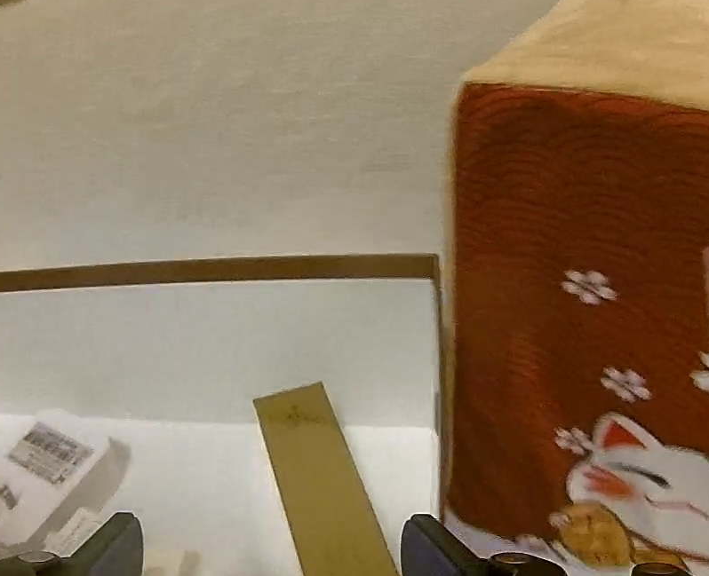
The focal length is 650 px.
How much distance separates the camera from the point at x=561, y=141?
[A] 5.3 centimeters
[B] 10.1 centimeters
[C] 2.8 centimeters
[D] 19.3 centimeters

D

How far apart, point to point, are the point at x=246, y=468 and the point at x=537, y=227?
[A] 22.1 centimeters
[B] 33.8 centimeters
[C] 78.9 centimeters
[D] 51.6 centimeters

A

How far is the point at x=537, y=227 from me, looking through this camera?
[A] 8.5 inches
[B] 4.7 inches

A

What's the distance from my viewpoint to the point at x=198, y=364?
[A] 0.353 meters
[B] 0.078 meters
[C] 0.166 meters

A

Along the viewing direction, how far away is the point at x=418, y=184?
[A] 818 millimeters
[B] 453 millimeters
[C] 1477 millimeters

B

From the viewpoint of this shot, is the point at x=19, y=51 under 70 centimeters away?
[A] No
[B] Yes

B

